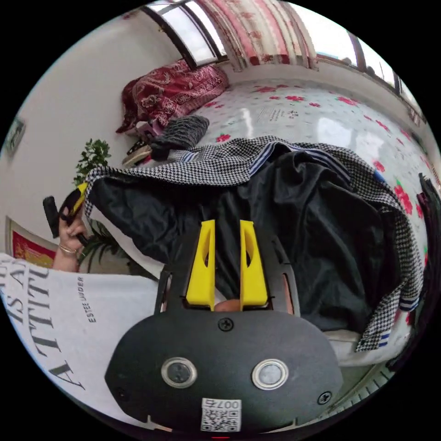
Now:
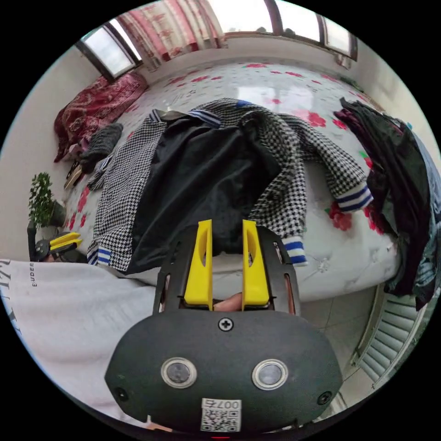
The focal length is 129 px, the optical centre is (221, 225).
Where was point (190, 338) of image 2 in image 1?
on the gripper
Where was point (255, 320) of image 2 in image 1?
on the gripper
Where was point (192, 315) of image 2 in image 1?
on the gripper
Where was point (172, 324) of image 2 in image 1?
on the gripper
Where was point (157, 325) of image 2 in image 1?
on the gripper
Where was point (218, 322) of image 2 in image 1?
on the gripper
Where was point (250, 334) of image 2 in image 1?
on the gripper
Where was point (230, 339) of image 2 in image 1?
on the gripper
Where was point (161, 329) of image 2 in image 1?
on the gripper
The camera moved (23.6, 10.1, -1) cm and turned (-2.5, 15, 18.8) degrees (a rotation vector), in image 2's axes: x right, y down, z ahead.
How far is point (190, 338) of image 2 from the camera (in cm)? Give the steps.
Same point in image 1: it moves with the camera, so can't triangulate
Depth by eye: about 3.9 cm
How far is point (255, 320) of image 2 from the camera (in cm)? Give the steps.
Same point in image 1: it moves with the camera, so can't triangulate
Depth by eye: about 4.5 cm
